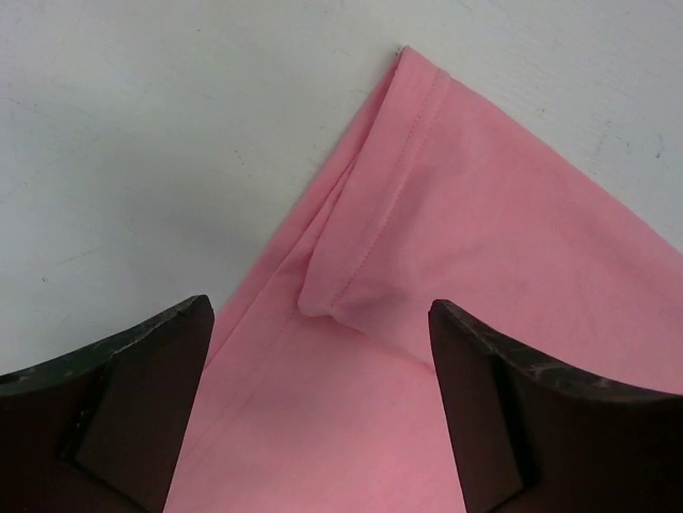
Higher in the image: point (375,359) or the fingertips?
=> The fingertips are higher in the image.
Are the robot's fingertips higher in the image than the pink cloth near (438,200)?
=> No.
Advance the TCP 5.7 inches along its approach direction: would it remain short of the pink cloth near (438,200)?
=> no
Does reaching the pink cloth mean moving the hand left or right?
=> Should be right.
